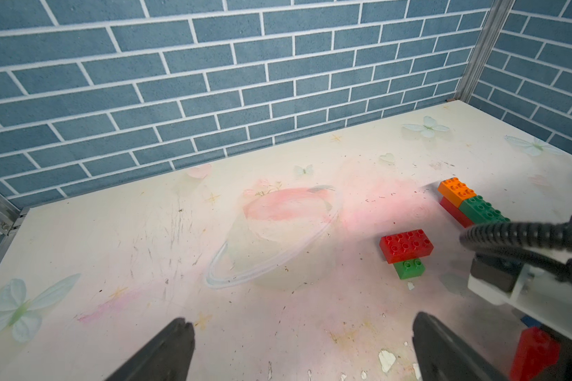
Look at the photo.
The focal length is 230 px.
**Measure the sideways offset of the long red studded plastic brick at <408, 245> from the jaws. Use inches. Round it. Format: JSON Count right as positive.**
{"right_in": 6}

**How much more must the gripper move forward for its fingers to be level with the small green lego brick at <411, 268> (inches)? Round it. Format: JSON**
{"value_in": 7}

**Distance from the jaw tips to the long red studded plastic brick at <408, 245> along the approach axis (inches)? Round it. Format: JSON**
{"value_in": 8}

